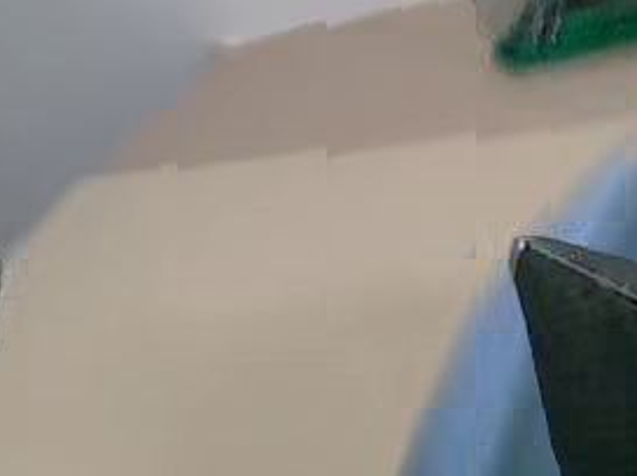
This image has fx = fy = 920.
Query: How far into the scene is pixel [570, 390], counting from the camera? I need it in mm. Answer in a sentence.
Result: The depth at pixel [570, 390] is 95 millimetres.
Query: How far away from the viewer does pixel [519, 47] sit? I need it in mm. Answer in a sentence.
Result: The depth of pixel [519, 47] is 598 millimetres.
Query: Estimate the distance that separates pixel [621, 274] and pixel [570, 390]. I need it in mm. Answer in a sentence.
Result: distance from pixel [621, 274] to pixel [570, 390] is roughly 13 millimetres
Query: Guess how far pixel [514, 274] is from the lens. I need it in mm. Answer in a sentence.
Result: Judging by eye, pixel [514, 274] is 106 millimetres from the camera.
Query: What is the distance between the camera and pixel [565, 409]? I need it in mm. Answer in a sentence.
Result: Pixel [565, 409] has a depth from the camera of 96 millimetres.
